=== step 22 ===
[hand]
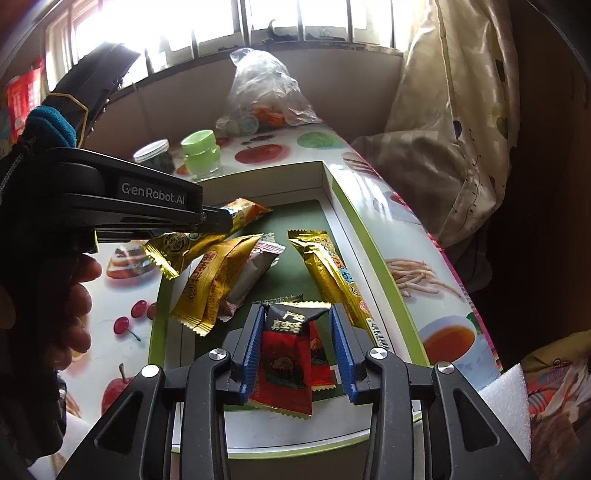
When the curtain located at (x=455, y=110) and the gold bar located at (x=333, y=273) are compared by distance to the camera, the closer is the gold bar.
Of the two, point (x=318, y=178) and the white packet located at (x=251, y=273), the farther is point (x=318, y=178).
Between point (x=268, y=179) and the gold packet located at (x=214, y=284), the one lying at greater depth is point (x=268, y=179).
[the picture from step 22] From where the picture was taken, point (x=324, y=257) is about 0.156 m away.
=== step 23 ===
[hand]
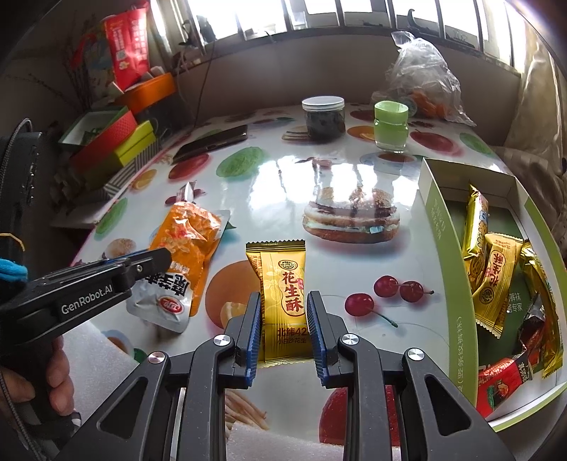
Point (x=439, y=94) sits 0.273 m from the camera.
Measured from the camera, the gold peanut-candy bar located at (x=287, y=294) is 0.113 m away.
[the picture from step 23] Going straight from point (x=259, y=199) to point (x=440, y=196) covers 0.187 m.
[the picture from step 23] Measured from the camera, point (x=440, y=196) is 0.145 m away.
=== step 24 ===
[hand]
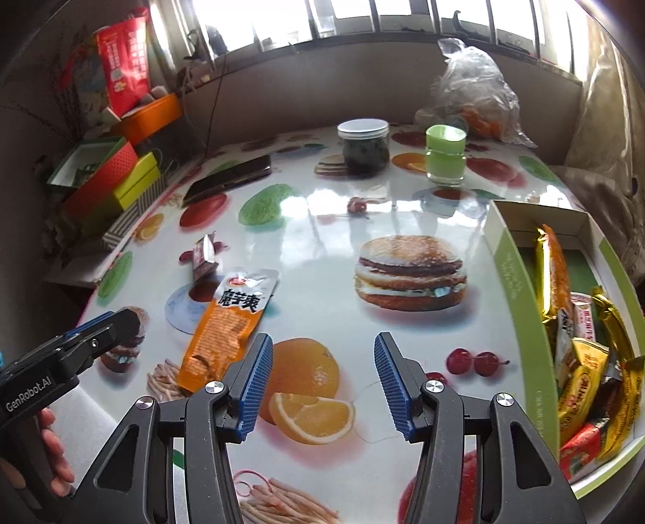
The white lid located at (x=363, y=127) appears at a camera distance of 0.285 m.
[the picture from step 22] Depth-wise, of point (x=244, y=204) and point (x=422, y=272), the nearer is point (x=422, y=272).
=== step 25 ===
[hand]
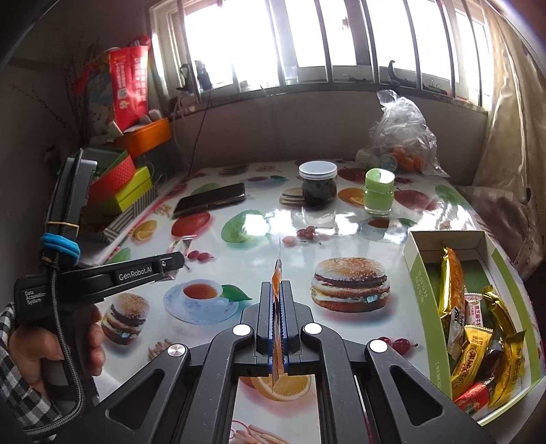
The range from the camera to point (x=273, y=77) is 0.498 m.
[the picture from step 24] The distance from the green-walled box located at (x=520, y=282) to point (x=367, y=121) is 0.287 m.
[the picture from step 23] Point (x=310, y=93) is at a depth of 0.495 m.
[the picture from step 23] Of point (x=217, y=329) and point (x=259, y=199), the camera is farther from point (x=259, y=199).
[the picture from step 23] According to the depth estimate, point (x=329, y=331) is 0.082 m from the camera.
